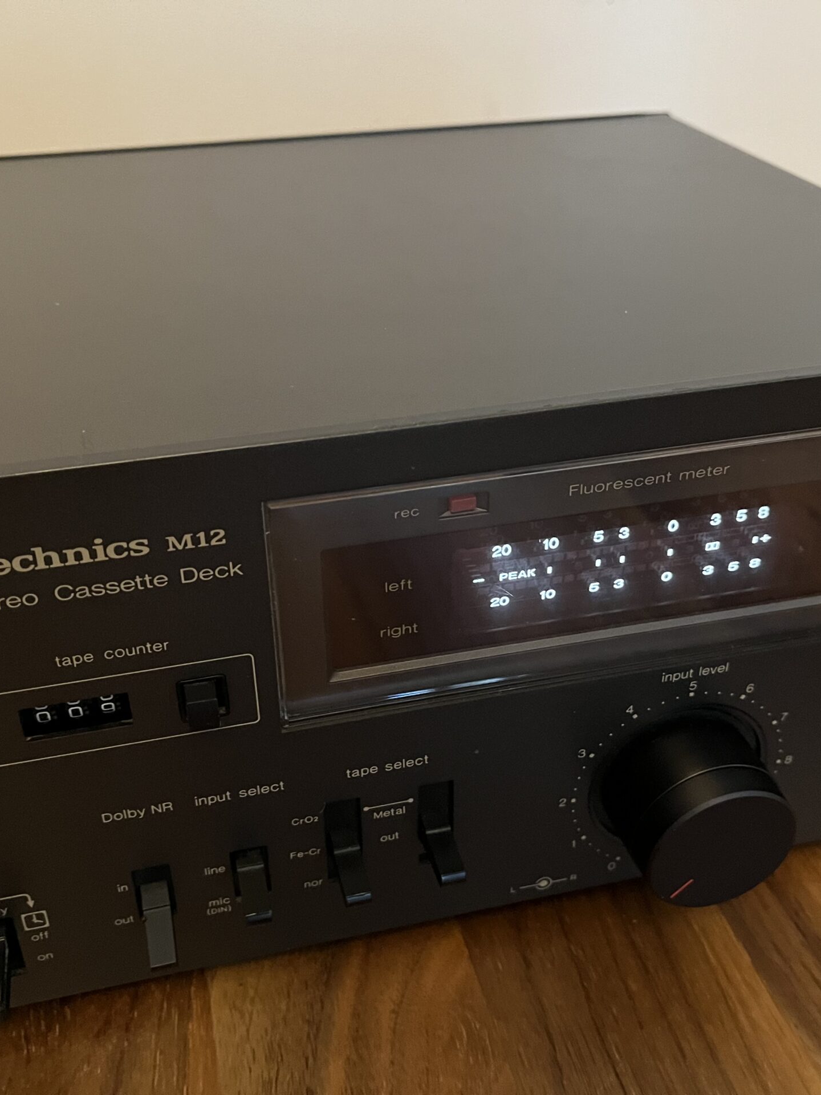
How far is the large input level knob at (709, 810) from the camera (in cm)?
20.9
